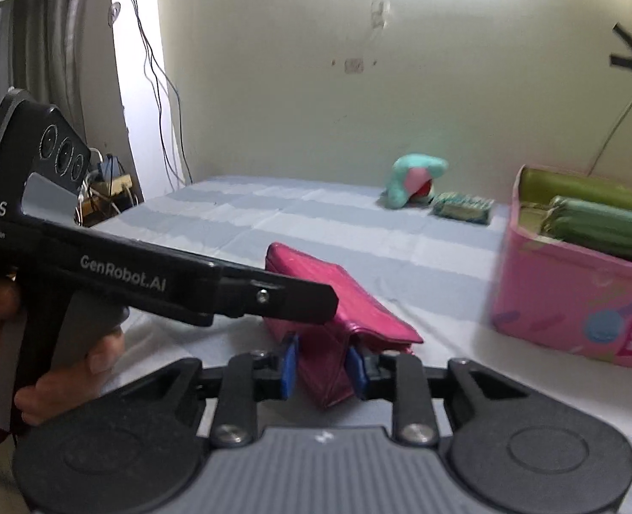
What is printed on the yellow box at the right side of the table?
The box at the right is pink, not yellow, and it has coloured shapes on it, including a blue circle.
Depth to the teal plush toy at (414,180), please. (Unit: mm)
The teal plush toy at (414,180) sits about 401 mm away.
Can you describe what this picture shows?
A hand-held gripper with black jaws is at a shiny pinkish-red pouch on a striped cloth, with a teal toy, a green packet and a pink box holding green items nearby.
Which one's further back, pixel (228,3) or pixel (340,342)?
pixel (228,3)
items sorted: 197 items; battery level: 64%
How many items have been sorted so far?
197 items
